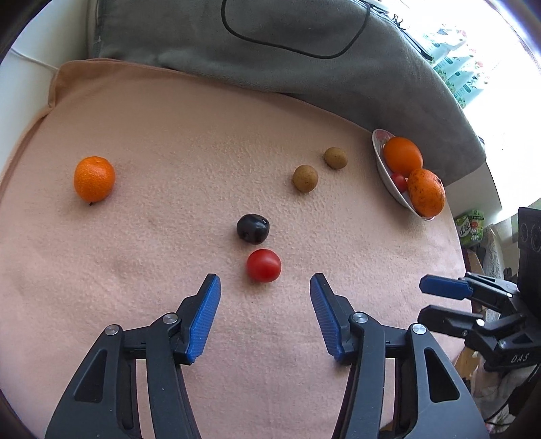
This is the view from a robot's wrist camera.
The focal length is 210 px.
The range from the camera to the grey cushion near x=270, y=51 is 7.4 inches.
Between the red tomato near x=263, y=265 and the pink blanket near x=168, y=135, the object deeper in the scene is the pink blanket.
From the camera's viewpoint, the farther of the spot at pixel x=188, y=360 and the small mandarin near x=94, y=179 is the small mandarin near x=94, y=179.
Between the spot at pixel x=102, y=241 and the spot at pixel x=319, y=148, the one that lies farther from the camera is the spot at pixel x=319, y=148.
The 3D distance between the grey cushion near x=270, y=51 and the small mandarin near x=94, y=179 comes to 9.2 inches.
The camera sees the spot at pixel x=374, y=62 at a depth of 7.0 inches.
